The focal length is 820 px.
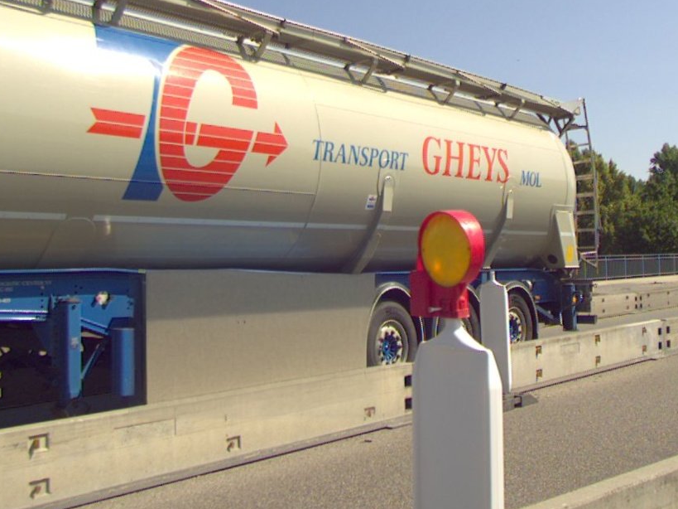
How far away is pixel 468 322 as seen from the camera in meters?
10.1

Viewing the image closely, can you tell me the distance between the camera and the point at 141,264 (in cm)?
736

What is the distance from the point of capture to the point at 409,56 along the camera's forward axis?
9520 millimetres

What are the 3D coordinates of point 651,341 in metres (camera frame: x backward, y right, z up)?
(-11.54, 4.38, -1.17)

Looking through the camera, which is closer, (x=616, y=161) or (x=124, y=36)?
(x=124, y=36)

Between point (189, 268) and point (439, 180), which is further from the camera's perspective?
point (439, 180)

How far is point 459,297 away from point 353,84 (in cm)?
283

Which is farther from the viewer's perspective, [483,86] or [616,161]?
[616,161]

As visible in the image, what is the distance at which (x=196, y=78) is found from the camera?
788 cm

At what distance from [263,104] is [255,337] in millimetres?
2078

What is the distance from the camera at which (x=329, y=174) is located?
27.2 ft

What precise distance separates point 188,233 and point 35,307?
1.48 m

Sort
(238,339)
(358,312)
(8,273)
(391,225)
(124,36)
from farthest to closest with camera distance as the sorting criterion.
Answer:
(391,225)
(358,312)
(238,339)
(124,36)
(8,273)

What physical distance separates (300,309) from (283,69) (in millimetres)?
2297

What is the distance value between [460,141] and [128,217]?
4.69 metres

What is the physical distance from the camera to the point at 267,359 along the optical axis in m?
7.52

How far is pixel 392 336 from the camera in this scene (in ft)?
29.7

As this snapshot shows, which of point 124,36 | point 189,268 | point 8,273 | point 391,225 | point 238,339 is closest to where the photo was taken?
point 8,273

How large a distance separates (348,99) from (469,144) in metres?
2.15

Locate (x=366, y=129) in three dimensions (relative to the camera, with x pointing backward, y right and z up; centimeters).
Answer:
(-868, 29, 127)

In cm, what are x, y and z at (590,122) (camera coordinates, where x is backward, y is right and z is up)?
(-1304, 401, 203)

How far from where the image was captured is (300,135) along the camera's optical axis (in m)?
7.93

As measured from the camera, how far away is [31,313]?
21.1 ft
